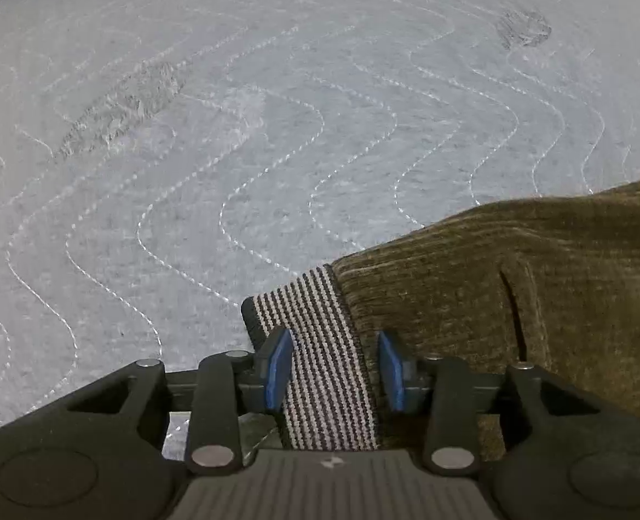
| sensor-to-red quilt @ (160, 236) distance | No red quilt in this image |
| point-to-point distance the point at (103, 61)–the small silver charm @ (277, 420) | Small silver charm not found |
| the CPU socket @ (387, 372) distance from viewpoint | Not in frame |
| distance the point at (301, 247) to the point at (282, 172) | 5.7 cm |
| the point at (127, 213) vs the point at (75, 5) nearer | The point at (127, 213) |
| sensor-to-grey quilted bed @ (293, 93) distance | 29.1 cm |
